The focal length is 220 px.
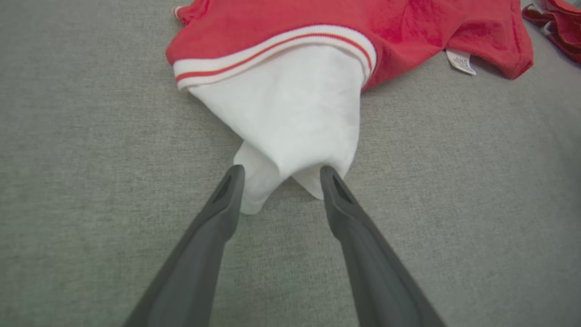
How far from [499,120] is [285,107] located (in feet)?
0.695

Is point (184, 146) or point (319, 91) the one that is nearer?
point (319, 91)

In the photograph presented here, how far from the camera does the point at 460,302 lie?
0.127 m

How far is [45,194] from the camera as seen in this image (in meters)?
0.105

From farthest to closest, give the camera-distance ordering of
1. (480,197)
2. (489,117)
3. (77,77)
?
(489,117) > (480,197) > (77,77)

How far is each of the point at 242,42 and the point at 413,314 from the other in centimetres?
13.9

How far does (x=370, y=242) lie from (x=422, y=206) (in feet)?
0.338

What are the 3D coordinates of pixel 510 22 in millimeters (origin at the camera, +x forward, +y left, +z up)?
(223, -232, 140)

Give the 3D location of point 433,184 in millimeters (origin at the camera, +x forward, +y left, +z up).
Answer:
(155, -100, -22)

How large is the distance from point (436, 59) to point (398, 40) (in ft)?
0.173

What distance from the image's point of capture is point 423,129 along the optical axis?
171mm

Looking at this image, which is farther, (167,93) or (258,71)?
(167,93)

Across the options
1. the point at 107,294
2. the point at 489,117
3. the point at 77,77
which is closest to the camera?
the point at 107,294

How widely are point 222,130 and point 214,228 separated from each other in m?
0.078

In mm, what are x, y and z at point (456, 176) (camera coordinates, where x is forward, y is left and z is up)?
(162, -123, -17)

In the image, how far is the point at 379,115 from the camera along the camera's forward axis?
0.551 feet

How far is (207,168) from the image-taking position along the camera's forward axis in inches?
4.95

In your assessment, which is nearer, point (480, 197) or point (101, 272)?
point (101, 272)

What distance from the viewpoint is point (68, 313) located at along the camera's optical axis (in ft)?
0.297

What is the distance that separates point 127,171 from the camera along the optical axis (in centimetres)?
11.7

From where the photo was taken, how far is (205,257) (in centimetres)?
6.5

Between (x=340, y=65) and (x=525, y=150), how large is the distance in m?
0.204

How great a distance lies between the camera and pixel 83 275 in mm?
97
